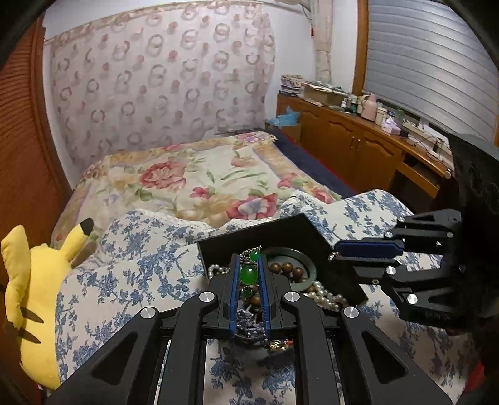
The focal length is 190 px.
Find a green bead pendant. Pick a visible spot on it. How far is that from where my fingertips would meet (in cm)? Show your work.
Where the fingertips would meet: at (248, 262), depth ≈ 13.1 cm
Green bead pendant: at (248, 274), depth ≈ 11.8 cm
Forward = object depth − fingertip depth = 11.8 − 13.1 = -1.3 cm
Right of the fingertips ≈ 0.0 cm
Down from the fingertips ≈ 0.5 cm
Total distance = √(forward² + right² + down²) = √((-1.3)² + 0.0² + 0.5²) = 1.4 cm
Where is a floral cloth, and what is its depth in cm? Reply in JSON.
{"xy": [146, 260], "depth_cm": 22.4}
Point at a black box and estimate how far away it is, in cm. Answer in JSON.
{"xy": [295, 232], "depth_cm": 23.0}
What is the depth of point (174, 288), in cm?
20.1
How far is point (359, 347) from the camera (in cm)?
4.5
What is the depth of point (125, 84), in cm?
117.9
